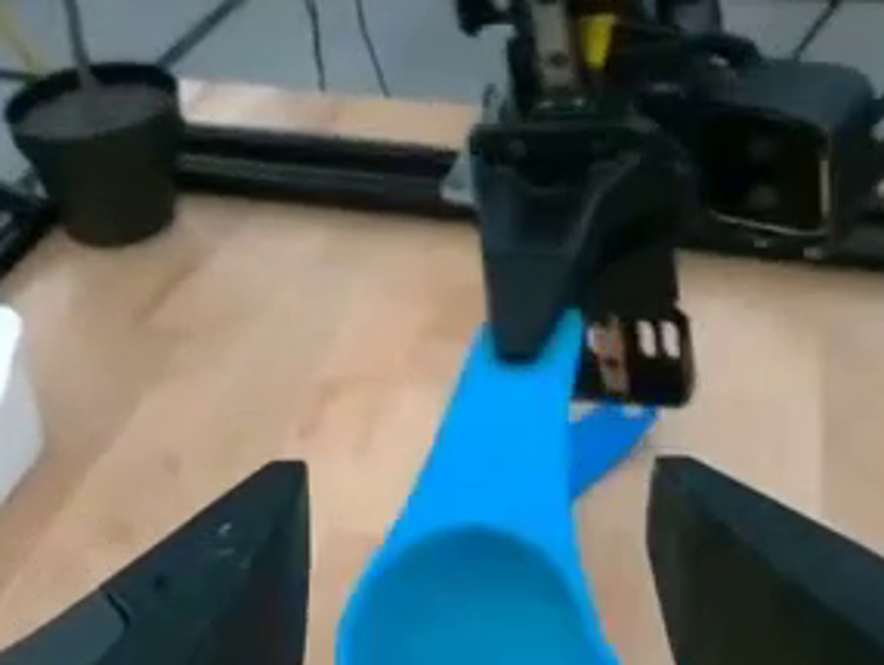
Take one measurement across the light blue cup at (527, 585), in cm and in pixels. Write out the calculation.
True span ~ 5.3 cm
Endpoints: (396, 521), (601, 622)
Span in the image = sqrt((601 - 396)**2 + (622 - 521)**2) = 229 px
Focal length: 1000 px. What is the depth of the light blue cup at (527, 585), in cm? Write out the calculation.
Distance from the camera = focal length * true span / span in the image = 1000 * 5.3 / 229 = 23.1 cm
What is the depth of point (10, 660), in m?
0.064
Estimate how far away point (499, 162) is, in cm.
30.4
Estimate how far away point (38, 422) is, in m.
0.549
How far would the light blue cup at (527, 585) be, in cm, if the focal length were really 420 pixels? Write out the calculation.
Distance from the camera = focal length * true span / span in the image = 420 * 5.3 / 229 = 9.7 cm
